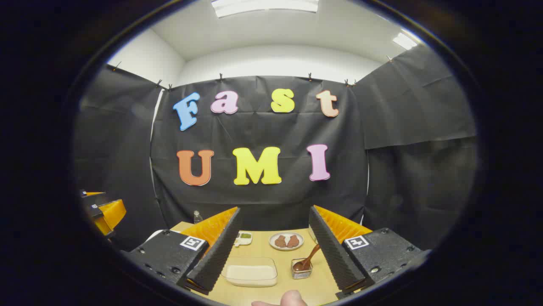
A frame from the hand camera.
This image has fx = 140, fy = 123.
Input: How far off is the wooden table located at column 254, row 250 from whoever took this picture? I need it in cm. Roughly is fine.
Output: 57 centimetres
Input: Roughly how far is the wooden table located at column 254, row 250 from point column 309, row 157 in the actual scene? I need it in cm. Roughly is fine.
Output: 83 centimetres
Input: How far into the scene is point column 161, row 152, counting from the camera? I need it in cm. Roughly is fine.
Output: 82 centimetres
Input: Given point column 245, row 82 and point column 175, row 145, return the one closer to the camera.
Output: point column 175, row 145
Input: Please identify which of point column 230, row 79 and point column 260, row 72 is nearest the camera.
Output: point column 230, row 79
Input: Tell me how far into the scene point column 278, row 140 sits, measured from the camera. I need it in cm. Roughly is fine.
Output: 104 centimetres
